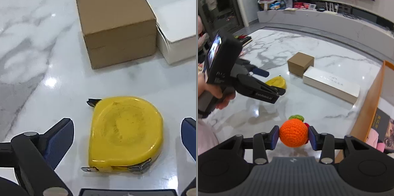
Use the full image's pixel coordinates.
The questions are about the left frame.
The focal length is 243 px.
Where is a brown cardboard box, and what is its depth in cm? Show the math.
Pixel: (116, 26)
Opposite edges: (82, 32), (154, 16)
Span in pixels = √((154 - 82)² + (32 - 16)²) = 74 px
Real span ≈ 5.5 cm
Depth = focal length · real span / span in pixels = 243 · 5.5 / 74 = 18.1 cm
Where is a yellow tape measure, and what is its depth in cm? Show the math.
Pixel: (125, 134)
Opposite edges: (89, 134), (163, 133)
Span in pixels = √((163 - 89)² + (134 - 133)²) = 74 px
Real span ≈ 4.7 cm
Depth = focal length · real span / span in pixels = 243 · 4.7 / 74 = 15.4 cm
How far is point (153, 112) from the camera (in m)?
0.155
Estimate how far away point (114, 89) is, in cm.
18.9
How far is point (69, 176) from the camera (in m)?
0.148
